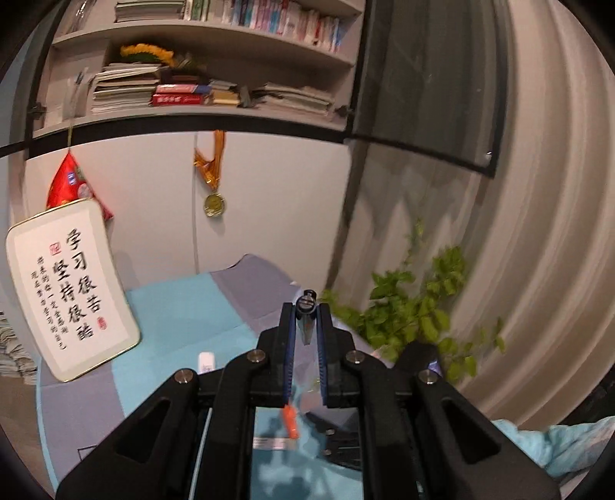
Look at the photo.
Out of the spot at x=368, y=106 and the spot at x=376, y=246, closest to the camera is the spot at x=368, y=106.
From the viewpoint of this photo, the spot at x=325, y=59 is 24.5 inches away.
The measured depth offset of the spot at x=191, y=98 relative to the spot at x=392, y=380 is 14.9 inches.
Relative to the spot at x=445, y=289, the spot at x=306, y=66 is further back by 5.2 inches.
